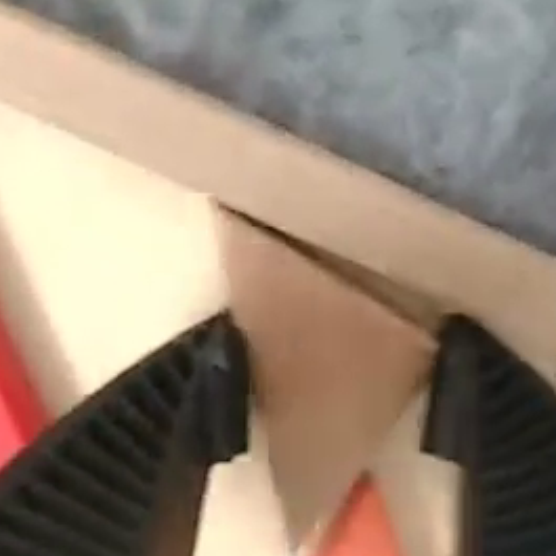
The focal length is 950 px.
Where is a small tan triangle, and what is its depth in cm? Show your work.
Pixel: (340, 361)
Edges: (255, 377), (430, 334)
Size in pixels = sqrt((430 - 255)^2 + (377 - 334)^2) = 180 px
Actual size ≈ 2.3 cm
Depth = focal length * actual size / size in pixels = 950 * 2.3 / 180 = 12.1 cm
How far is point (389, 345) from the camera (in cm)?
12.0
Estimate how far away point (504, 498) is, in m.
0.093
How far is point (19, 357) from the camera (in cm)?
12.2
